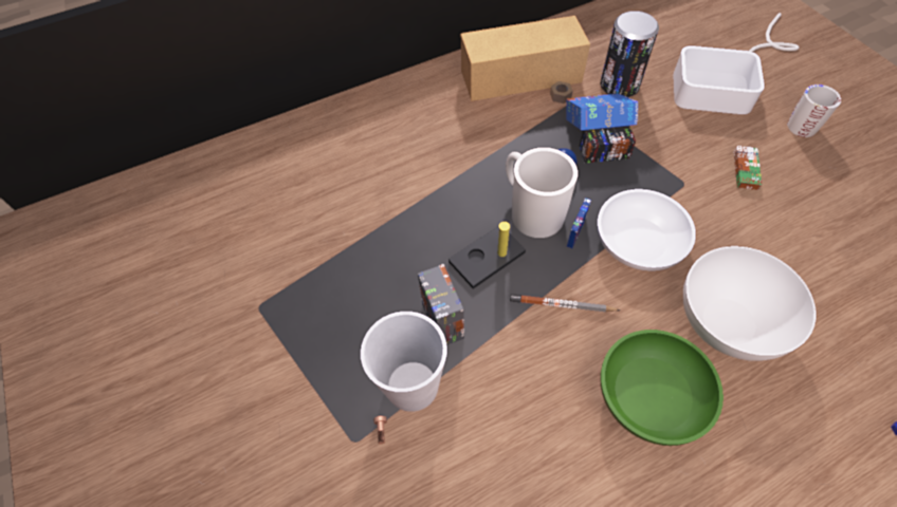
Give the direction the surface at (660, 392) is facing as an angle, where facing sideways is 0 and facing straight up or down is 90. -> 90°
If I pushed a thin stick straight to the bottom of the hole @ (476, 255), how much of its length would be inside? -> 0.7 cm
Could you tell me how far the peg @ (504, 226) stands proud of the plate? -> 6.3 cm
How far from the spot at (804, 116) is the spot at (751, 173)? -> 13.3 cm
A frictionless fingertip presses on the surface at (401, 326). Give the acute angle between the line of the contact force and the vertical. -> 83°
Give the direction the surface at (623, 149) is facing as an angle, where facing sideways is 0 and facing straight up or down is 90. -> 0°
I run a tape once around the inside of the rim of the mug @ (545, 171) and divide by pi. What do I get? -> 7.2 cm
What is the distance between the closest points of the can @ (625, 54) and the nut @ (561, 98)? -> 5.4 cm
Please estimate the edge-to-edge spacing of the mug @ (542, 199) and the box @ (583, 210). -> 1.5 cm
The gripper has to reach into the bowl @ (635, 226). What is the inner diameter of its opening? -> 12.0 cm
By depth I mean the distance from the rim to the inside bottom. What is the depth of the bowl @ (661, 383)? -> 3.2 cm
